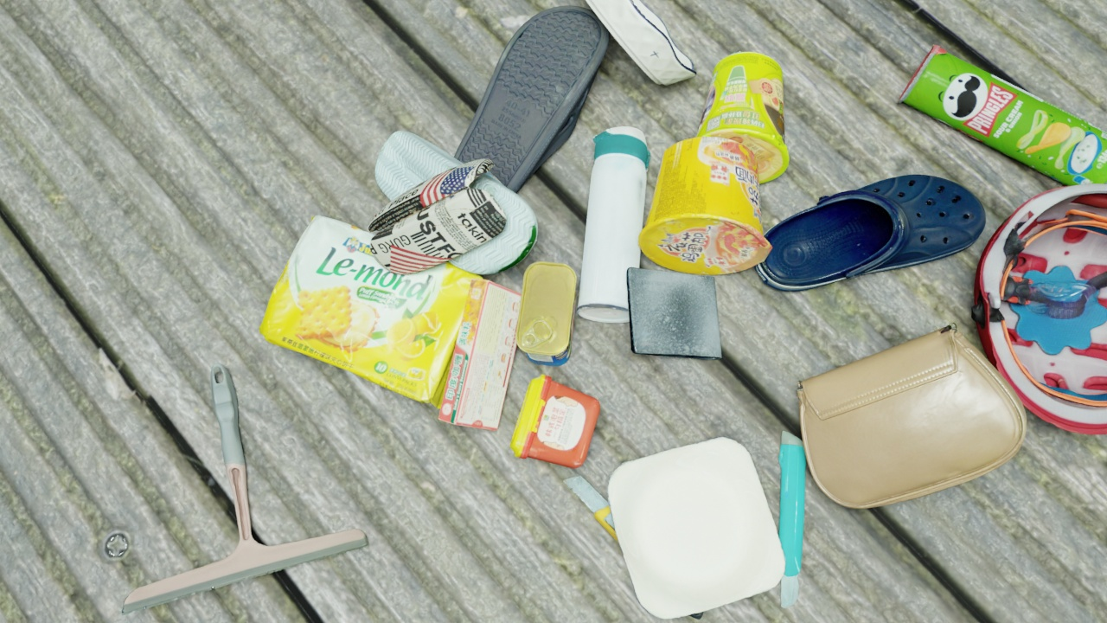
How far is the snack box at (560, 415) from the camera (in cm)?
85.3
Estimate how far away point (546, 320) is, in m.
0.850
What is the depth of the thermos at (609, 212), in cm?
90.9
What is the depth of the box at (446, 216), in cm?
83.9
